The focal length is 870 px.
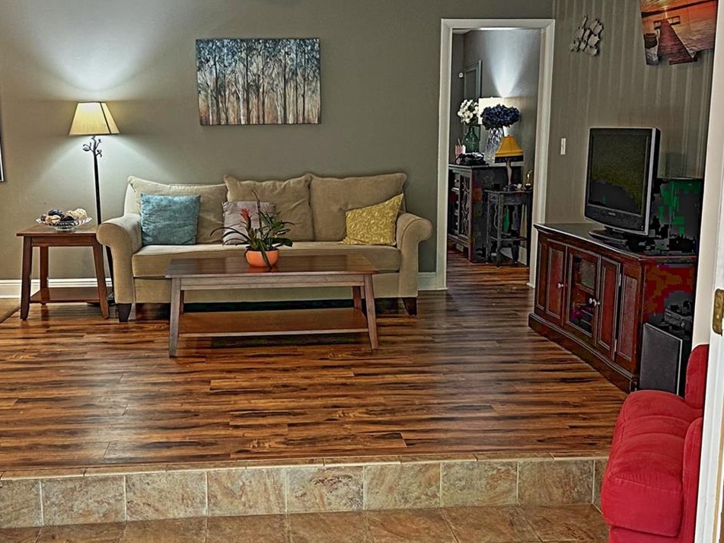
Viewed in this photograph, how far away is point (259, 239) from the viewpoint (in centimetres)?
536

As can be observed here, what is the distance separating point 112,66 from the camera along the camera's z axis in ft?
22.1

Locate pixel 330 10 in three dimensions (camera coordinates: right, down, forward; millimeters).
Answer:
(-250, -2001, 6838)

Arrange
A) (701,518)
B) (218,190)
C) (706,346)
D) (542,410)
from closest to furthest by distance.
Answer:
(701,518)
(706,346)
(542,410)
(218,190)

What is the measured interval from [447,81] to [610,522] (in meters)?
5.00

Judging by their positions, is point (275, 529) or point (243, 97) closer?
point (275, 529)

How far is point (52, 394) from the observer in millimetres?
4272

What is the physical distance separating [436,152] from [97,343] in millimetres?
3153

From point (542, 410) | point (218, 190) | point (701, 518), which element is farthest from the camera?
point (218, 190)

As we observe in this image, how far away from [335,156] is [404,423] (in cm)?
356

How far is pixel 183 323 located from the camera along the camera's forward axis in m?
5.35

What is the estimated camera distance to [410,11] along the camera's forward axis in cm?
691

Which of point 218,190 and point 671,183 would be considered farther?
point 218,190

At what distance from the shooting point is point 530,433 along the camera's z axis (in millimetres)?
3724

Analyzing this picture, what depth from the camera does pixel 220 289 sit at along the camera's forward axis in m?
5.28

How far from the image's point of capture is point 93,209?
22.4ft

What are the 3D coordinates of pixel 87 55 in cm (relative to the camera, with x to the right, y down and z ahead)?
(-210, -164, 669)

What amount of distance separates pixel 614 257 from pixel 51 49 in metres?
4.51

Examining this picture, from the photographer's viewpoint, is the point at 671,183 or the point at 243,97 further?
the point at 243,97

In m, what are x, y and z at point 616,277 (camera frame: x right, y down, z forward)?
(1.32, 0.03, 4.59)

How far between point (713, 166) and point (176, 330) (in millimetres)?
3155

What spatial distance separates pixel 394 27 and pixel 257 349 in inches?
118

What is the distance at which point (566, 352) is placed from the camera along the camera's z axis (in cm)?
518
